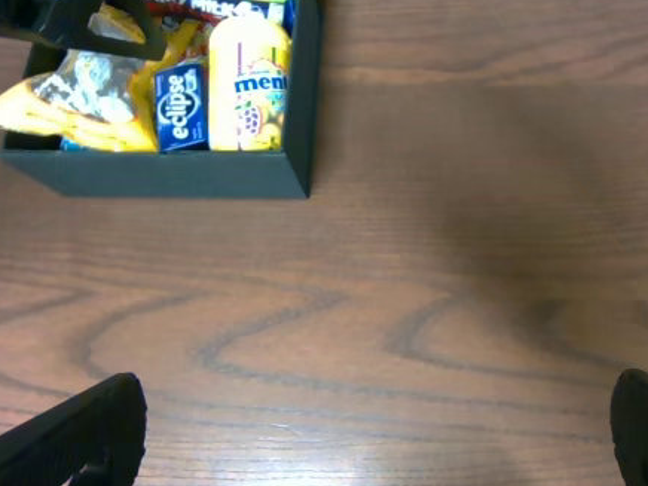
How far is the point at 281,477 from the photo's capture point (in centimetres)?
32.6

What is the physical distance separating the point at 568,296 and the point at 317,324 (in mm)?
181

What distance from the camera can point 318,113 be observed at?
15.79 inches

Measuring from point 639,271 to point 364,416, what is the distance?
0.727 ft

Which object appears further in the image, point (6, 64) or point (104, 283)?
point (6, 64)

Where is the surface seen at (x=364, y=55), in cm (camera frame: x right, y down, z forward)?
(3.6, -16.2, 41.1)

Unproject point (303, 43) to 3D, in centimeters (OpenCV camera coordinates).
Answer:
(-1.4, -14.9, 36.0)

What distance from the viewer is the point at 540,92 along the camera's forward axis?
0.38 metres

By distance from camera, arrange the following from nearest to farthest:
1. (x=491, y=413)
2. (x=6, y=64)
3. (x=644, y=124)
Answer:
(x=491, y=413), (x=644, y=124), (x=6, y=64)

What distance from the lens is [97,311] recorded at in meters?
0.38

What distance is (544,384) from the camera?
0.32 meters

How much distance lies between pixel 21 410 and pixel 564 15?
53.0cm

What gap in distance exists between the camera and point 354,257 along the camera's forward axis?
14.22 inches

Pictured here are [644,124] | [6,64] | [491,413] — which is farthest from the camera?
[6,64]

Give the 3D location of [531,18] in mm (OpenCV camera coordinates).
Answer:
(181, -196, 399)

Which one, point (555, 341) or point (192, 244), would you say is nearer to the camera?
point (555, 341)

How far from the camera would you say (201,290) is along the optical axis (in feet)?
1.22

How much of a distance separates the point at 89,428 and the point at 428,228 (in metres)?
0.30

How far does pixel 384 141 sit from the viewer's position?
0.39 meters

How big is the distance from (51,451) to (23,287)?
14.53 inches

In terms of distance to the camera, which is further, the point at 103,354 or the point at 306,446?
the point at 103,354

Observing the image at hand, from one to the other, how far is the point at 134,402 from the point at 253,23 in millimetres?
314

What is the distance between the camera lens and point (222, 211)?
0.39 metres
